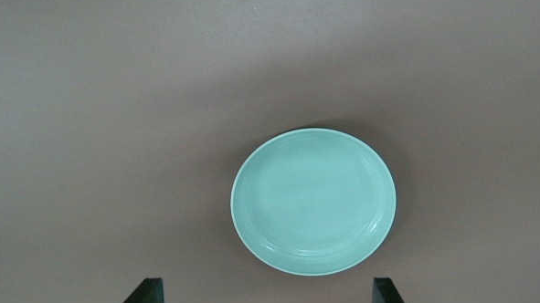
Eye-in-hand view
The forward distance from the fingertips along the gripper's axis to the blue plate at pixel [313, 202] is 28 centimeters.
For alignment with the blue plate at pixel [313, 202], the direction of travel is right.
